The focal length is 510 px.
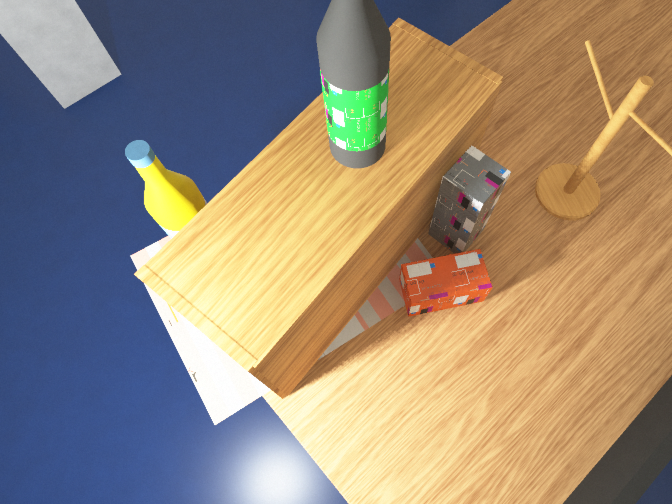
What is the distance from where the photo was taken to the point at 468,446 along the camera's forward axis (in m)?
0.756

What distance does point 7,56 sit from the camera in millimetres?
2131

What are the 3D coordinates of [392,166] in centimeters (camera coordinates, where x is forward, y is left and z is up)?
(66.9, -7.6, 11.4)

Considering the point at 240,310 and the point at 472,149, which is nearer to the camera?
the point at 240,310

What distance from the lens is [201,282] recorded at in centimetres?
62.1

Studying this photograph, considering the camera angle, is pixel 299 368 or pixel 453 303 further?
pixel 453 303

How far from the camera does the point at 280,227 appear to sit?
2.112ft

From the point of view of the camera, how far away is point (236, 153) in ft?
6.181

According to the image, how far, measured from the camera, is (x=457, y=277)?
786 millimetres

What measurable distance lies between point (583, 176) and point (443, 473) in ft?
1.769

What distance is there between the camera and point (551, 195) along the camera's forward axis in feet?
2.946

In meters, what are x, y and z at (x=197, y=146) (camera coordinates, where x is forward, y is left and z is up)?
(1.906, 0.509, 0.390)

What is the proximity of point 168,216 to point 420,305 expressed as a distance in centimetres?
39.6

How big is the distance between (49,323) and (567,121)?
5.274 ft

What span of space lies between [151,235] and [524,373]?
1.373 meters

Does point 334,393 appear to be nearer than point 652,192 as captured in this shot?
Yes

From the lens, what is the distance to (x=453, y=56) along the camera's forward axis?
2.418 ft
